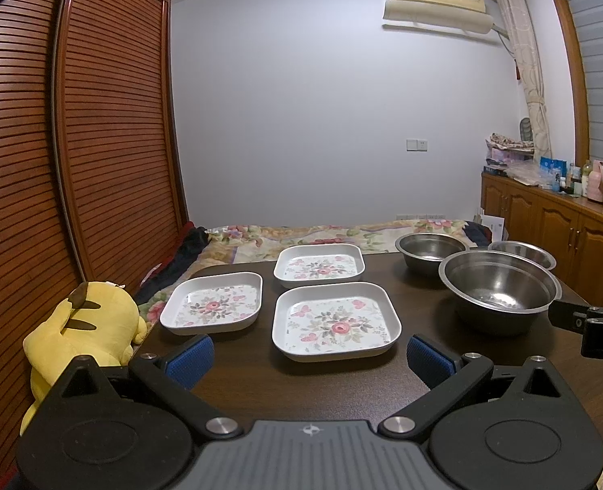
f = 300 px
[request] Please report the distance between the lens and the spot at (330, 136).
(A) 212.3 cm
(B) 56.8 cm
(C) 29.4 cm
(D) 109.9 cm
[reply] A
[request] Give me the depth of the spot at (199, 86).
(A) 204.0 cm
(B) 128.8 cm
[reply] A
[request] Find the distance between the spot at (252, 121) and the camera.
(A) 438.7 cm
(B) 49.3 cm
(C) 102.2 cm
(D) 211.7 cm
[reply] D
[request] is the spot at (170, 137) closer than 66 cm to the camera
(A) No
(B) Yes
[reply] A
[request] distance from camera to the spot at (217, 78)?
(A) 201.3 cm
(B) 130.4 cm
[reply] A
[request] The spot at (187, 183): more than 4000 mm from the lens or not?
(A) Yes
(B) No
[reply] B
